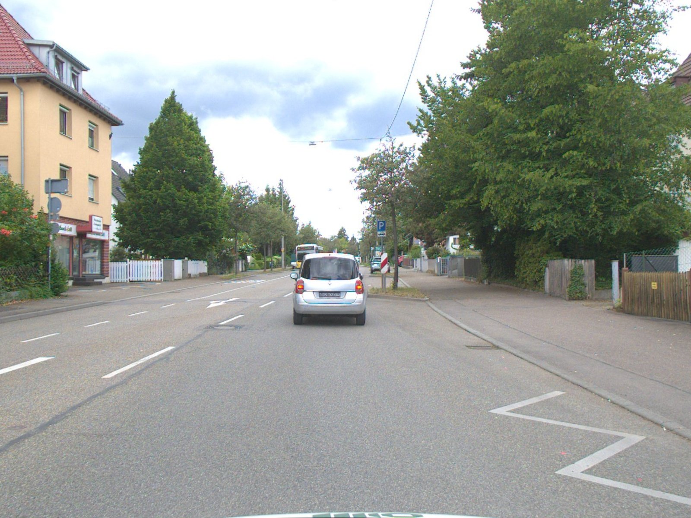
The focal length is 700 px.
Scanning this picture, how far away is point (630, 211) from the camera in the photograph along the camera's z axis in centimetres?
2211

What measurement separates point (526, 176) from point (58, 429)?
18.2 metres

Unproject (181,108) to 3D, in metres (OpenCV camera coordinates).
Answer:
(-11.61, -10.13, 49.06)

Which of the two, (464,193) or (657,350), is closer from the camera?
(657,350)

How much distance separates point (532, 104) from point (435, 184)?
15.1ft

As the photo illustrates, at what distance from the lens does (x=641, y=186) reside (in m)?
22.5

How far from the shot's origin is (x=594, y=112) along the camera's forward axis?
72.6ft

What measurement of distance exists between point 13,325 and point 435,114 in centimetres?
1813

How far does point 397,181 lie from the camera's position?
2639 centimetres

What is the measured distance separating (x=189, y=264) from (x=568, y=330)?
37.4 metres

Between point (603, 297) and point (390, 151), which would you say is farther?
point (390, 151)

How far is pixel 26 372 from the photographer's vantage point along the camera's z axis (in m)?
9.62

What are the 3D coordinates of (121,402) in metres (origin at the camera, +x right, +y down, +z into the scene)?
(-2.42, 1.48, 7.50)

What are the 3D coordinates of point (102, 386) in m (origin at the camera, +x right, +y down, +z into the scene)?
(-2.96, 1.48, 8.43)

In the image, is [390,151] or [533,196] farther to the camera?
[390,151]

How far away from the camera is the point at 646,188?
22489mm

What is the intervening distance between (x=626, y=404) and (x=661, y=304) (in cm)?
950

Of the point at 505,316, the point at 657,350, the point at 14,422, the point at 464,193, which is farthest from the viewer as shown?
the point at 464,193

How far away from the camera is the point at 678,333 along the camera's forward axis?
43.1 feet

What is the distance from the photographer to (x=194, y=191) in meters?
51.1

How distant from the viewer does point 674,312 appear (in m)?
15.4

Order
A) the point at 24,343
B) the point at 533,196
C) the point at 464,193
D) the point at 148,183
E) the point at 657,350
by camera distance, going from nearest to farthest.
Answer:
the point at 657,350
the point at 24,343
the point at 533,196
the point at 464,193
the point at 148,183

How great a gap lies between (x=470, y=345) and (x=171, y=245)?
38158mm
